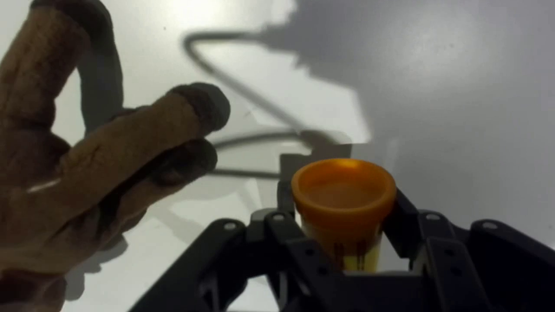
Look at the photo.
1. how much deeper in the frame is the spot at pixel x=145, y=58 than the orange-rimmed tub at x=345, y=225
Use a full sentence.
The extra depth of the spot at pixel x=145, y=58 over the orange-rimmed tub at x=345, y=225 is 5.5 centimetres.
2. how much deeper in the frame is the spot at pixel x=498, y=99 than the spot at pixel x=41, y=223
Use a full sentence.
The extra depth of the spot at pixel x=498, y=99 over the spot at pixel x=41, y=223 is 5.0 centimetres.
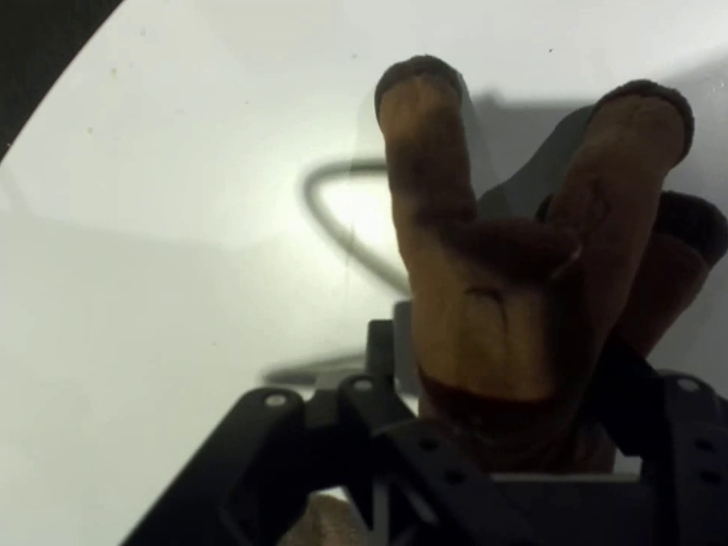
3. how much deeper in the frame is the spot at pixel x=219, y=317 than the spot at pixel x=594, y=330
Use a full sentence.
The extra depth of the spot at pixel x=219, y=317 over the spot at pixel x=594, y=330 is 8.9 centimetres.
